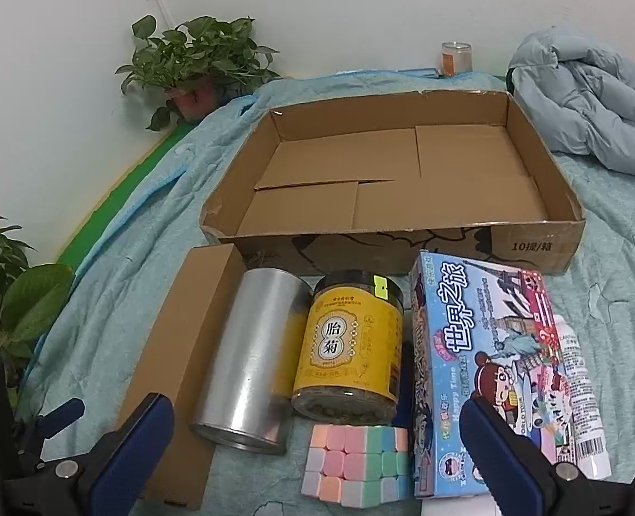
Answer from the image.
Question: What is the direct line distance between the spot at (479,184) and the spot at (499,96)? [centimeters]
Answer: 19.8

Question: Give an estimate of the distance between the spot at (160,503) and the spot at (77,285). [centimeters]
Answer: 37.6

Question: Is the spot at (361,253) or is the spot at (499,96) the farther one from the camera?
Answer: spot at (499,96)

Question: What is the depth value of the spot at (56,400)? [centimeters]
Answer: 32.8

Question: For this image, determine the depth of the spot at (160,503). [centimeters]
Answer: 23.5

Question: Could you estimate how far the spot at (77,285) is from the camera? [centimeters]
Answer: 45.4

Question: From the camera, how far is the spot at (479,184)? [centimeters]
Answer: 43.3

Question: So how far away from us is the spot at (143,258) in this picture? [centimeters]
Answer: 48.5

